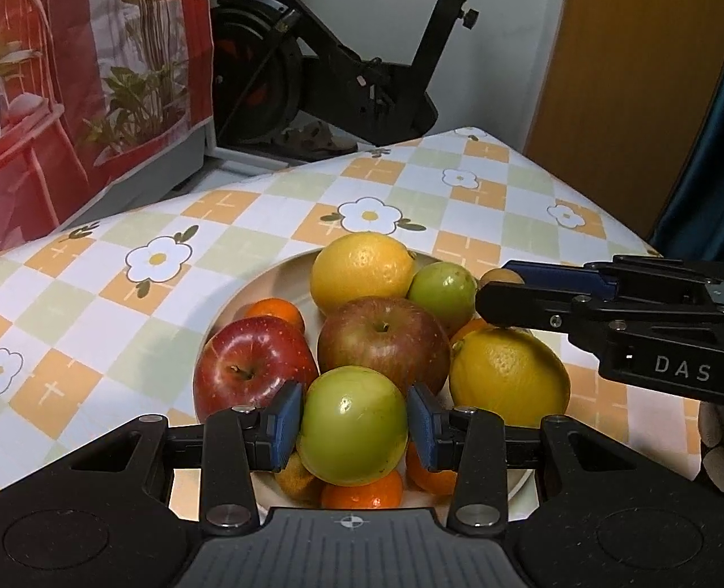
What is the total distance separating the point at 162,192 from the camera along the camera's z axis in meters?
1.069

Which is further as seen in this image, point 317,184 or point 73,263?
point 317,184

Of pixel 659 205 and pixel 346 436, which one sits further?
pixel 659 205

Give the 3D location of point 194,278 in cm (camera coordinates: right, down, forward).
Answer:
(-12.2, -1.1, 29.3)

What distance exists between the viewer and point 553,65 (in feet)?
1.978

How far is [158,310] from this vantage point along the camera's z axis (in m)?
0.269

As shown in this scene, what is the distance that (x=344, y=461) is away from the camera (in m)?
0.134

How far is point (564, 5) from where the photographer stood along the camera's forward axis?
52.4cm

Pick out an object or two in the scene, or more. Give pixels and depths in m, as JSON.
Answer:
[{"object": "green apple", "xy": [353, 432], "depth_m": 0.134}, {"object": "exercise bike", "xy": [339, 50], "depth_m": 0.887}, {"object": "table", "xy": [78, 271], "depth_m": 0.288}]

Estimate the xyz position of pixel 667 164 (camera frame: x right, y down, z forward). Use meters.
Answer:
(0.572, -0.240, 0.612)

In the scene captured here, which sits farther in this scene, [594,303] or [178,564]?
[594,303]

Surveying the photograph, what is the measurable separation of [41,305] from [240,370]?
0.213 metres

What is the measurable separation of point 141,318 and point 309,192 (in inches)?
7.53

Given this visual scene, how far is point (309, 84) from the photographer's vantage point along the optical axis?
3.653 feet

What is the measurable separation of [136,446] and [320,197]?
1.057ft

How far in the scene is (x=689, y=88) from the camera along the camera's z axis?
50.3 centimetres

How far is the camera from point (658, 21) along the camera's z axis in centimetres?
45.7

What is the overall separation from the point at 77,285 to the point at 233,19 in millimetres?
1050
